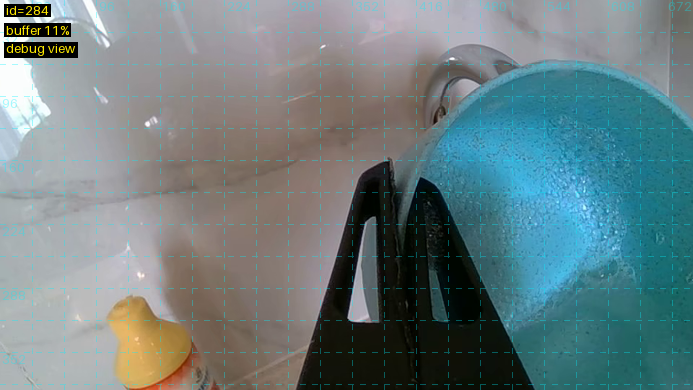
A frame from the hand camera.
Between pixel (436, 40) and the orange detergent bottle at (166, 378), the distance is 15.6 inches.
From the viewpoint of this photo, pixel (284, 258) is 19.2 inches away.
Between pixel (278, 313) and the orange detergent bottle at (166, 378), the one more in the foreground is the orange detergent bottle at (166, 378).
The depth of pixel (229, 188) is 17.7 inches.
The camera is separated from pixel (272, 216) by 18.5 inches.
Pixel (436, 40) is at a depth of 18.8 inches.
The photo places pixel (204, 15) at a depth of 15.5 inches.
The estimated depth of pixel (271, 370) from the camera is 20.4 inches.
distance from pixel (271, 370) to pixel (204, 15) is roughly 14.6 inches
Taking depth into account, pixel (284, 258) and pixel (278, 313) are 2.5 inches apart.
